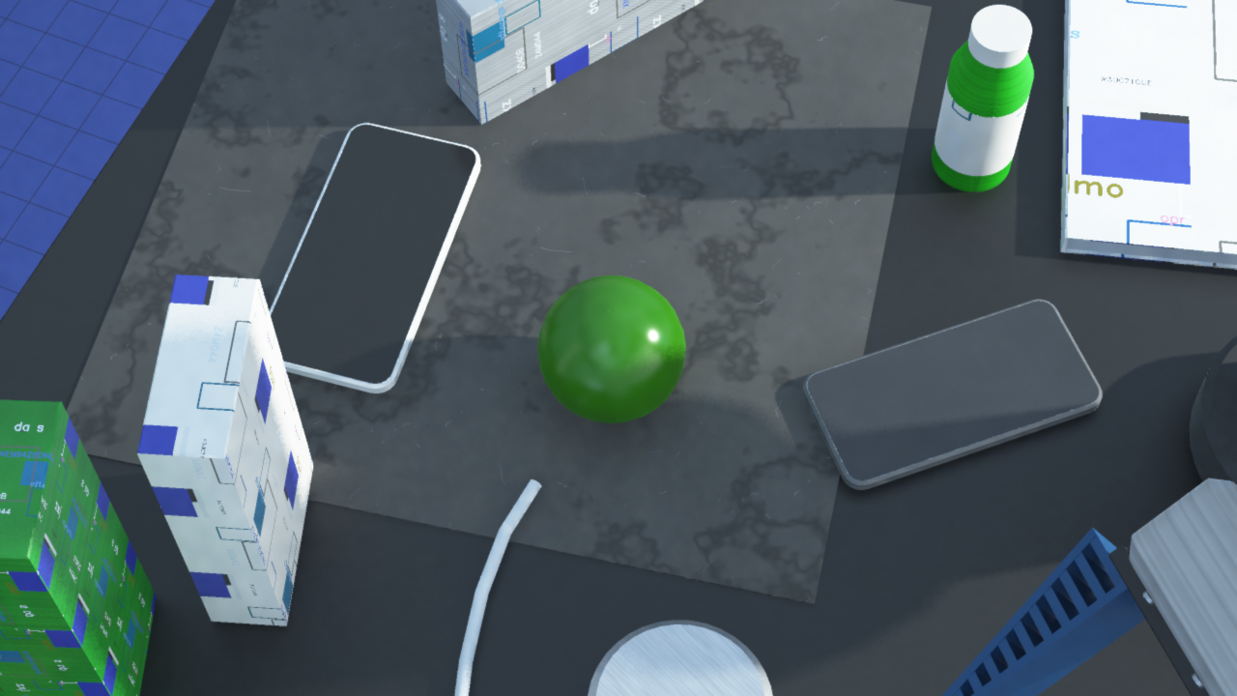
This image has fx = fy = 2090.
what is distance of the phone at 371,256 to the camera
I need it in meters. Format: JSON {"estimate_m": 1.100}
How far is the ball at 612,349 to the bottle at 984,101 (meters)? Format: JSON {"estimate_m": 0.235}
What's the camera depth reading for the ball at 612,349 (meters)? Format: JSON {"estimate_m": 1.000}
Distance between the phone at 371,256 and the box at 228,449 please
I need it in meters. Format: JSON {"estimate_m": 0.260}
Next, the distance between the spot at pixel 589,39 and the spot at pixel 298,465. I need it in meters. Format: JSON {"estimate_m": 0.304}
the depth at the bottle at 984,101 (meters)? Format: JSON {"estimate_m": 1.062}
